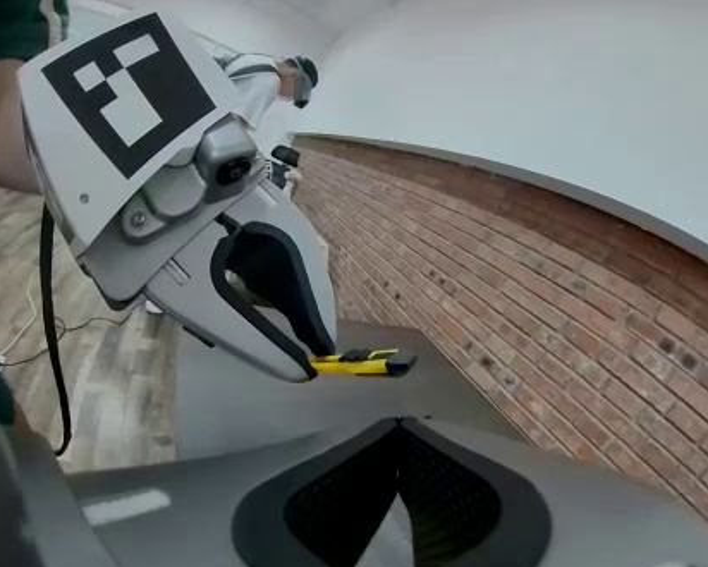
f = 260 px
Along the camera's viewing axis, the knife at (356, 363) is 12.8 cm out.
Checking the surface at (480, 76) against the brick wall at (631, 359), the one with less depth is the brick wall at (631, 359).
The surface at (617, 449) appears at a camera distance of 37.4 cm.
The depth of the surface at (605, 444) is 40.4 cm.
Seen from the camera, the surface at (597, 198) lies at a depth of 48.4 cm.
